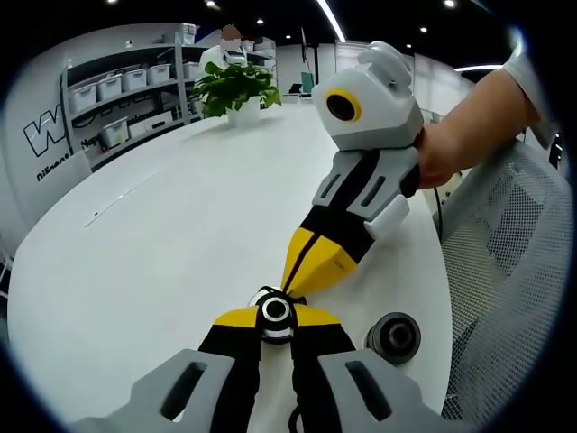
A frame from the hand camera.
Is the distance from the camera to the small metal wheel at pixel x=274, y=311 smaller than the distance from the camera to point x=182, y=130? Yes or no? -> yes
